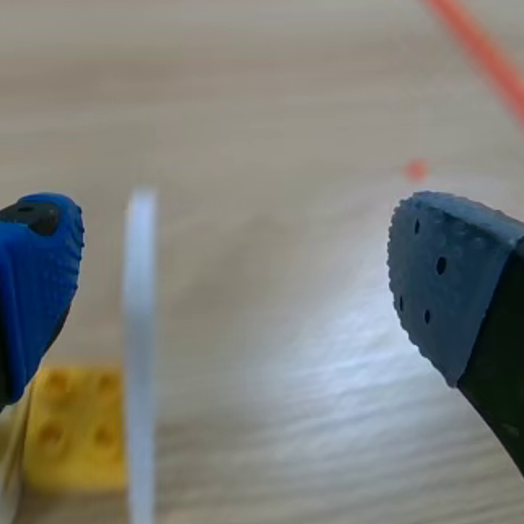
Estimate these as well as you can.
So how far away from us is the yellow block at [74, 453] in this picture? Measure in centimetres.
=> 18.4 cm.
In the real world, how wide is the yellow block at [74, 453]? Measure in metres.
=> That'd be about 0.028 m.
